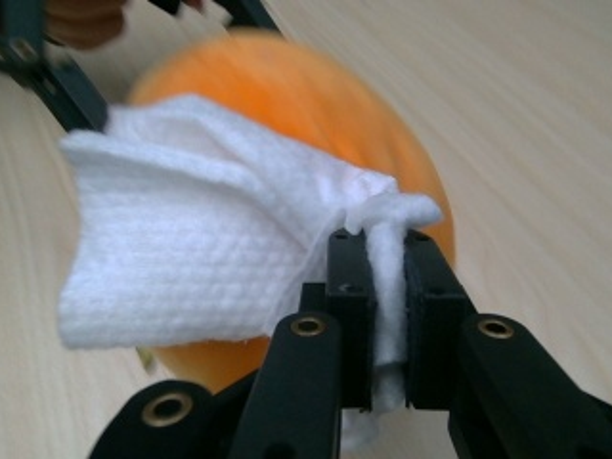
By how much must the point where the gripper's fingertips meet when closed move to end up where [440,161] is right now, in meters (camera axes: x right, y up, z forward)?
(0.066, 0.050, 0.137)

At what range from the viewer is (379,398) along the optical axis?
80 mm

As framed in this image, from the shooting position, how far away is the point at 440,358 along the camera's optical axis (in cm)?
7.3

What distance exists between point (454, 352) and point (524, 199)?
195 mm

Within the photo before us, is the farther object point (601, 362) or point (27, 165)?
point (27, 165)

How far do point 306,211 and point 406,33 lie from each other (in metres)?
0.289

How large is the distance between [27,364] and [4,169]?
0.378 ft

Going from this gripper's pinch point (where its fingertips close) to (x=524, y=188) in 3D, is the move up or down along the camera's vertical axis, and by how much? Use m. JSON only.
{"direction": "up", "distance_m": 0.033}

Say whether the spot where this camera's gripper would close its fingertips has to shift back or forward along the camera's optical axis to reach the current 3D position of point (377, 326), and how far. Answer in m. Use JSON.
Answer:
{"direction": "back", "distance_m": 0.029}

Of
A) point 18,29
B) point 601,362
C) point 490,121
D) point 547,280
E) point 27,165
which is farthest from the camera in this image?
point 490,121

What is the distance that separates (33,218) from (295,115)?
0.522 ft

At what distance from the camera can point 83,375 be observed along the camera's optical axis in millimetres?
172

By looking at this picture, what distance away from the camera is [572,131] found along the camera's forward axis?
0.890 ft

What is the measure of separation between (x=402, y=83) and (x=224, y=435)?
0.914 ft

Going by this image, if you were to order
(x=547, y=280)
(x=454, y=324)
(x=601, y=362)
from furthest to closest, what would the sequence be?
(x=547, y=280), (x=601, y=362), (x=454, y=324)

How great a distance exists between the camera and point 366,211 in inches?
4.01

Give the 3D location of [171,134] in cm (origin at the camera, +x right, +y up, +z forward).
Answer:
(-3.0, 2.1, 9.6)

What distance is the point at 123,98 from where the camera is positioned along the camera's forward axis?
0.884 ft

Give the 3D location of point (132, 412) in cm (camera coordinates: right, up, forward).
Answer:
(-2.3, -2.5, 5.7)

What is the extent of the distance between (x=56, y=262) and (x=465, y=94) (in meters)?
0.270

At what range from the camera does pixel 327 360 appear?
2.42 inches

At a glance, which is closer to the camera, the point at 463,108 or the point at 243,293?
the point at 243,293

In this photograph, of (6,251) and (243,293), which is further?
(6,251)

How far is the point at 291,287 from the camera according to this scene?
3.78 inches

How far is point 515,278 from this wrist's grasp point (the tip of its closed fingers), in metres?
0.129

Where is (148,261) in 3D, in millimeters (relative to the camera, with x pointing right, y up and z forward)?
(-33, -7, 91)

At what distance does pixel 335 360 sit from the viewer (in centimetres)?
6.1
